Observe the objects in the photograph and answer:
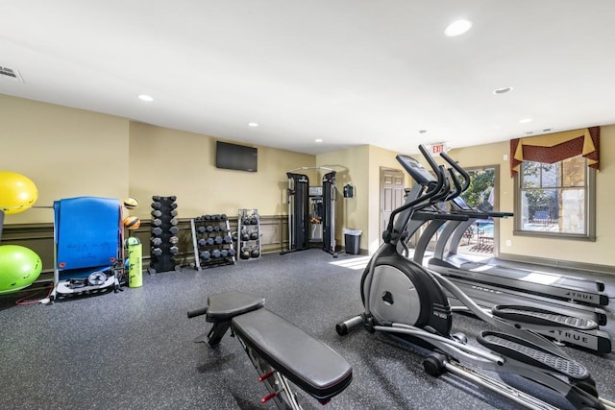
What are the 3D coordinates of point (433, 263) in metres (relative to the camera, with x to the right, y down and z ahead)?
(1.97, 0.91, 3.99)

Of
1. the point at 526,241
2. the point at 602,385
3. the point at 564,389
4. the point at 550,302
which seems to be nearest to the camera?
the point at 564,389

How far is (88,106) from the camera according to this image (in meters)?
3.83

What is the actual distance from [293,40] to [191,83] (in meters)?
1.53

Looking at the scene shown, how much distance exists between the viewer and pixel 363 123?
4.62m

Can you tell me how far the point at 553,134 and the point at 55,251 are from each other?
339 inches

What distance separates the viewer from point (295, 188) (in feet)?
21.4

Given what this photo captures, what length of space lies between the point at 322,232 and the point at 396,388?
5128mm

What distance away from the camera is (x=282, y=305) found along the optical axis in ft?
10.1

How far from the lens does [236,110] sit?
4023mm

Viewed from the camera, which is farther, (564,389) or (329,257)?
(329,257)

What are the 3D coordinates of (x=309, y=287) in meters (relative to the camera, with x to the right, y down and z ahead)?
(0.04, 1.21, 3.75)

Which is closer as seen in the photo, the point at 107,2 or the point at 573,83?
the point at 107,2

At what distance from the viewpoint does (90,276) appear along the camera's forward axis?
11.3 feet

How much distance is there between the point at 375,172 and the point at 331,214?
4.95 ft

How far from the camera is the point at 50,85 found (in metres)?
3.19

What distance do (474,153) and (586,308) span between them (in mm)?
4410

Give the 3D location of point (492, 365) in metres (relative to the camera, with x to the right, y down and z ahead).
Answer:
(1.19, 1.04, 1.65)

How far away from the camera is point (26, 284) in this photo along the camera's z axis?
3.04 meters

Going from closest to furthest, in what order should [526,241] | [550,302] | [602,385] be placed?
[602,385] → [550,302] → [526,241]

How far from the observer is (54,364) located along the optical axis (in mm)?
1943

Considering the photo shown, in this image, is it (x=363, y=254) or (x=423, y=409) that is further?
(x=363, y=254)

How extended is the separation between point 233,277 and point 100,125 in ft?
10.7
